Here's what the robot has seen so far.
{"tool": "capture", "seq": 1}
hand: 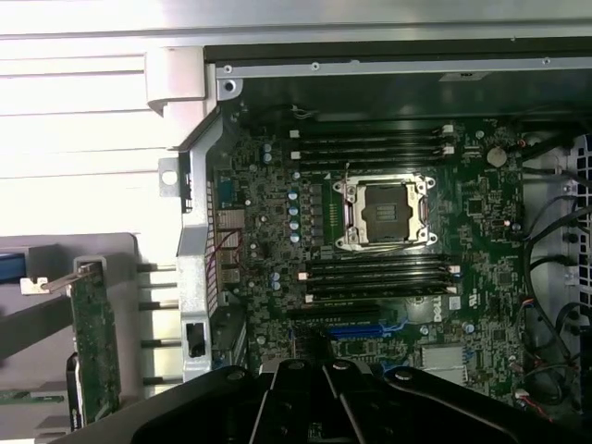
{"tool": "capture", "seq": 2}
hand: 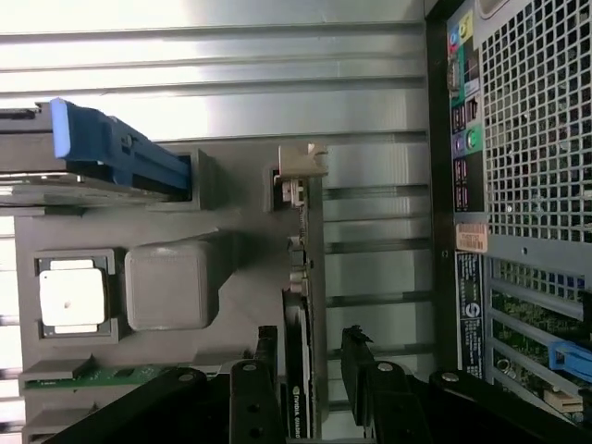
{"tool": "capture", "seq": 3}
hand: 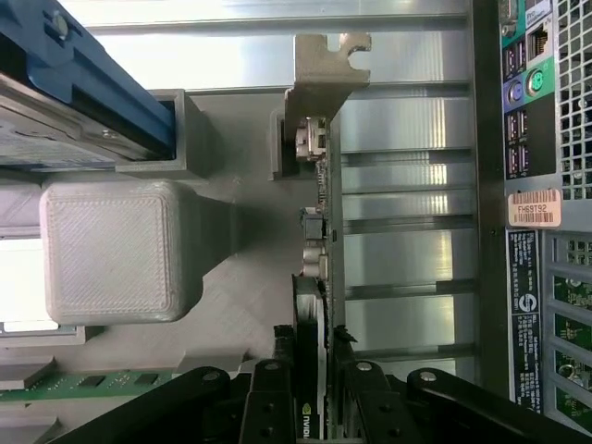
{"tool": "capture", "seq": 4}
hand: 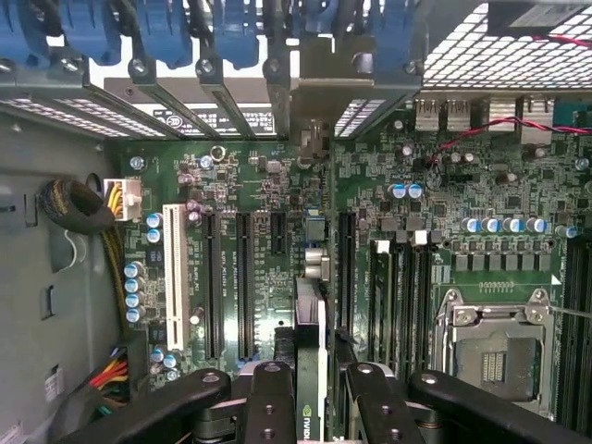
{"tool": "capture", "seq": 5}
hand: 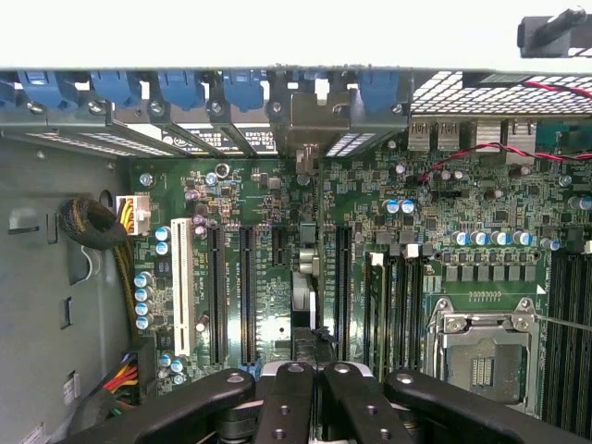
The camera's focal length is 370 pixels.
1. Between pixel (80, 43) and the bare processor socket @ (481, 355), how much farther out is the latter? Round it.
16 cm
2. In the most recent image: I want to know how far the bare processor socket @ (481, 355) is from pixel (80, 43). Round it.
27 cm
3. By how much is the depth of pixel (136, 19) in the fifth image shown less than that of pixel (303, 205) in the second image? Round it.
10 cm
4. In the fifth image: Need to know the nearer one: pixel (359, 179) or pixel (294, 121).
pixel (294, 121)
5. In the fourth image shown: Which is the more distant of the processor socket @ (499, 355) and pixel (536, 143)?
the processor socket @ (499, 355)
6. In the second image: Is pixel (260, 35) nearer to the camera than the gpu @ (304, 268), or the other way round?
the gpu @ (304, 268)
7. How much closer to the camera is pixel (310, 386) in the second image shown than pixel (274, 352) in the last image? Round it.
5 cm
